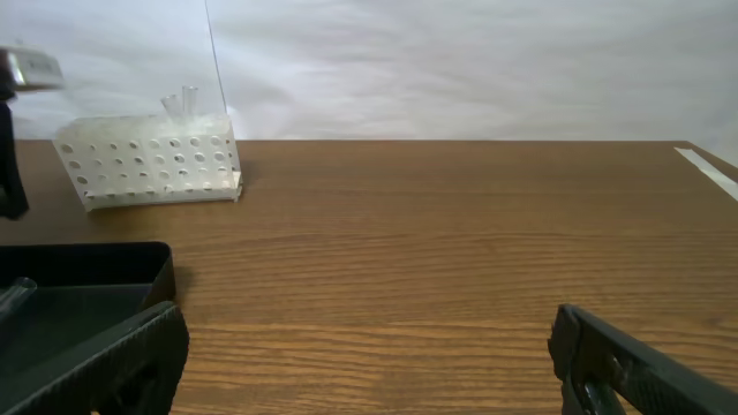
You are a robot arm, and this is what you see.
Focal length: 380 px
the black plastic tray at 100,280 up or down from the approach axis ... down
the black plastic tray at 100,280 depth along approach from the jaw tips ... 19cm
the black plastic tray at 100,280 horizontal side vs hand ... left
